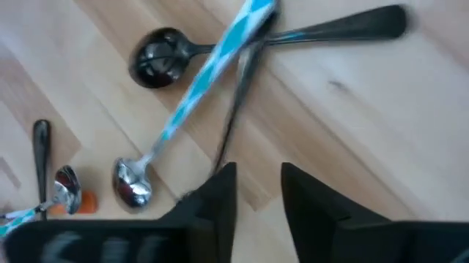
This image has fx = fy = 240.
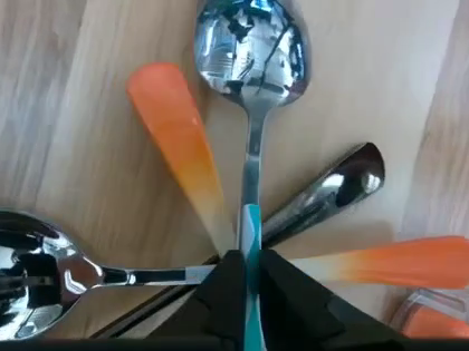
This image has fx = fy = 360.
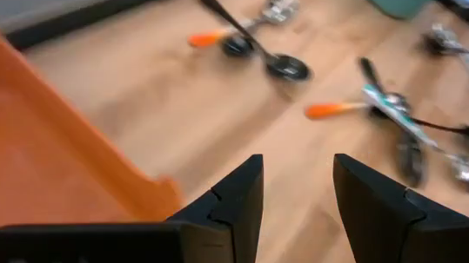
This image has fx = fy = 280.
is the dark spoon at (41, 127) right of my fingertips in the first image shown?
no
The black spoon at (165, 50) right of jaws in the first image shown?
no
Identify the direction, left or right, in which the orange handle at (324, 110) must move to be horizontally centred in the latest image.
left
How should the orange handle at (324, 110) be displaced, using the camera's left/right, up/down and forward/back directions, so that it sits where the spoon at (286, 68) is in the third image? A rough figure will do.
left by 5 cm / up by 5 cm / back by 0 cm
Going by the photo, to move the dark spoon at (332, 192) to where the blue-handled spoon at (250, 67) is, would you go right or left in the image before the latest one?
left
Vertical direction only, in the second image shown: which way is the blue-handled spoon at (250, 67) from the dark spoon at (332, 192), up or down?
up
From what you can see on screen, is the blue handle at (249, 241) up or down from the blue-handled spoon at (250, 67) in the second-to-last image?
down
